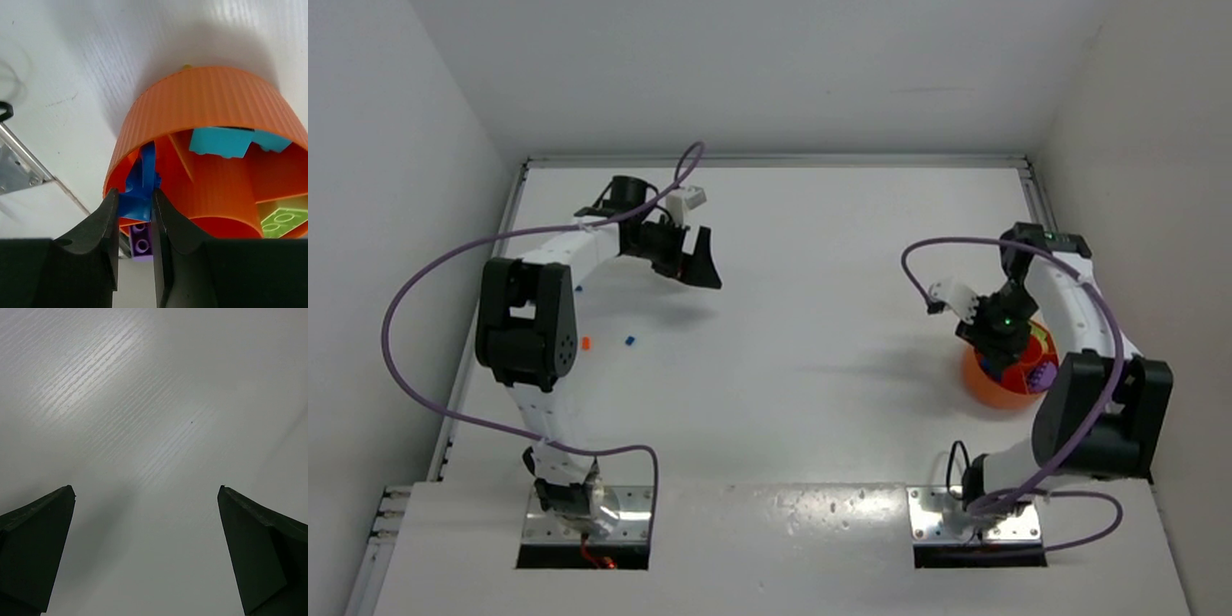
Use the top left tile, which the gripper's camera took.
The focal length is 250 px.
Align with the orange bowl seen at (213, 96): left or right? right
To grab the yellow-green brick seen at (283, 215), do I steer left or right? right
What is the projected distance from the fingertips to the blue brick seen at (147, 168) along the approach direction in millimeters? 6 mm
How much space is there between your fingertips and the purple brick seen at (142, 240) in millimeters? 40 mm
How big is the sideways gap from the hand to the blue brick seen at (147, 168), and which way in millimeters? 7 mm right
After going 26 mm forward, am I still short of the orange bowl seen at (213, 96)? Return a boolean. true
